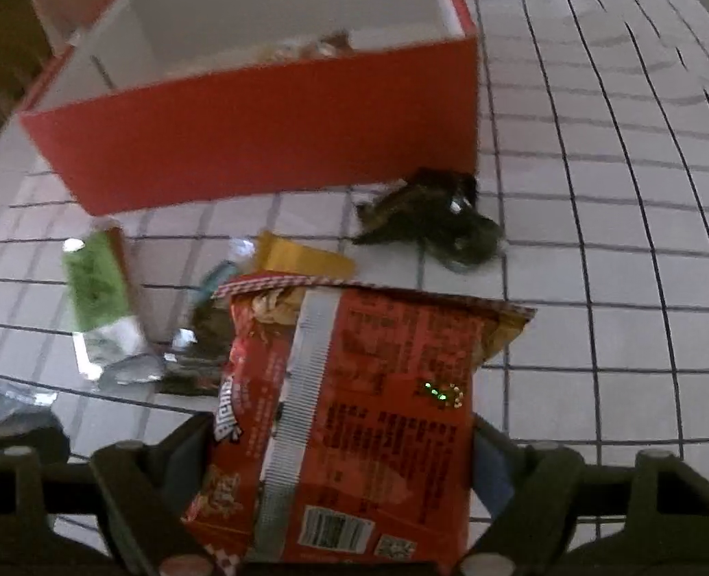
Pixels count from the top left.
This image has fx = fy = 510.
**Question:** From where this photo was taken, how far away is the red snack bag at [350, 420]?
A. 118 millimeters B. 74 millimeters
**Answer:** A.

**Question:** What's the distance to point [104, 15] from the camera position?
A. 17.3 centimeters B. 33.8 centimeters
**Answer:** B.

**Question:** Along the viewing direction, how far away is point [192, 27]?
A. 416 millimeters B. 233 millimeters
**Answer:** A.

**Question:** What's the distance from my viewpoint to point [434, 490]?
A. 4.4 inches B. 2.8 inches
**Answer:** A.

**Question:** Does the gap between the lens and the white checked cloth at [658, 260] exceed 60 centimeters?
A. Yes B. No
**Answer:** B.

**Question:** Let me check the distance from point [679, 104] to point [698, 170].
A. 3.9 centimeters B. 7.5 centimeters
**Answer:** B.

